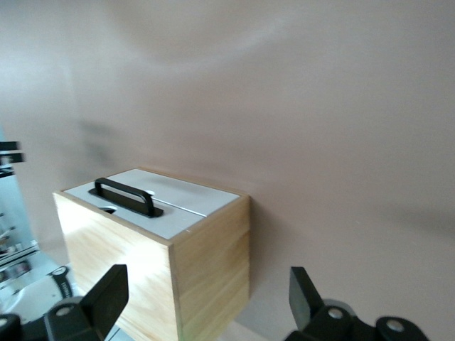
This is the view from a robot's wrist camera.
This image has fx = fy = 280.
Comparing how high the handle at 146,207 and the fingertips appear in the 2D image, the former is higher.
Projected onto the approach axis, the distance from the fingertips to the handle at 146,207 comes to 28.9 centimetres.
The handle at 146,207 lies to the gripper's left.
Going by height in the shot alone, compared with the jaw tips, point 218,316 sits lower.
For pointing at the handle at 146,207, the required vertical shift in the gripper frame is down.
